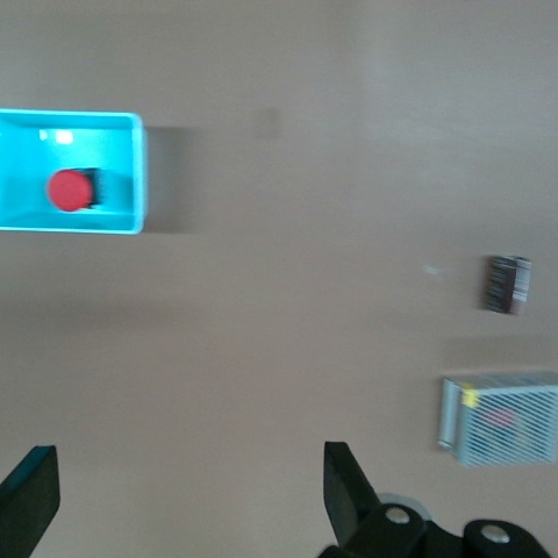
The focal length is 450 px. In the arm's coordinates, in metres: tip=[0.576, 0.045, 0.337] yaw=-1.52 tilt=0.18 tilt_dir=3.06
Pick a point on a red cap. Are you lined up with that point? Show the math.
Red cap: at (70, 188)
Where the gripper would land: (220, 255)
Offset right in the picture ≈ -0.133 m
Offset up in the picture ≈ 0.081 m
Picture right, in the arm's axes = (cos(yaw), sin(yaw)) = (cos(-1.52), sin(-1.52)) = (0.051, -0.999)
Picture up, in the arm's axes = (-sin(yaw), cos(yaw)) = (0.999, 0.051)
Move = offset right × picture right + offset up × picture up = -0.133 × (0.051, -0.999) + 0.081 × (0.999, 0.051) = (0.074, 0.137) m
Goal = tip + move = (0.576, 0.045) + (0.074, 0.137) = (0.650, 0.182) m
Length of the move = √(0.074² + 0.137²) = 0.156 m
Lined up (within 0.02 m)? 0.156 ≥ 0.02, so no
